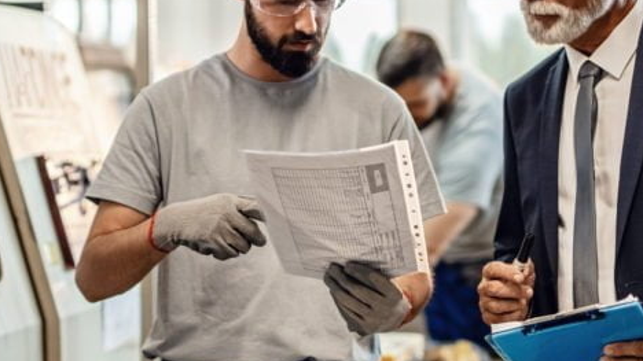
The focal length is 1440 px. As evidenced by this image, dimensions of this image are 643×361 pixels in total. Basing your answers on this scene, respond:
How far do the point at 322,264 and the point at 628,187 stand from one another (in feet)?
1.55

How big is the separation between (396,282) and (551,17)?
1.62 ft

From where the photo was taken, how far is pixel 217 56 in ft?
8.12

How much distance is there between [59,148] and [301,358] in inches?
73.6

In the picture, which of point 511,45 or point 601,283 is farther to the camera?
point 511,45

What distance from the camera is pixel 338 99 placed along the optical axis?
2.43m

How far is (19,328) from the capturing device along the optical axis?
3.40m

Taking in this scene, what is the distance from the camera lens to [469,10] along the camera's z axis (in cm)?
1598

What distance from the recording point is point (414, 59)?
4956mm

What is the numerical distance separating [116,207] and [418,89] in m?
2.73

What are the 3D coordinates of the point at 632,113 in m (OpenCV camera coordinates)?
(0.47, -0.10, 2.21)

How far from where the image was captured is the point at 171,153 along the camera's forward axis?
2401 mm

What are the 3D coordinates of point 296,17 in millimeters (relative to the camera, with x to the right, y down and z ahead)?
(-41, -263, 2335)

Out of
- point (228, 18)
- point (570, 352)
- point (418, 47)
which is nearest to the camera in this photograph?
point (570, 352)

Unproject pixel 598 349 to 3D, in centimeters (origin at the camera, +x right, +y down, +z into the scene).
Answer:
(39, 24, 206)

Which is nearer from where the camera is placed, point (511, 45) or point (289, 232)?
point (289, 232)

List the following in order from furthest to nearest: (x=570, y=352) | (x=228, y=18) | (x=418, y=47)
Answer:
(x=228, y=18), (x=418, y=47), (x=570, y=352)

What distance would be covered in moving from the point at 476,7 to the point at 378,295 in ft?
46.2

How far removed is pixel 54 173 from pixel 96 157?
1.38 feet

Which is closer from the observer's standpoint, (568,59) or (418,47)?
(568,59)

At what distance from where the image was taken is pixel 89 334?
382 centimetres

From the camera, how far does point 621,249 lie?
2.21m

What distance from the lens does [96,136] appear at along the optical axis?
4.36 m
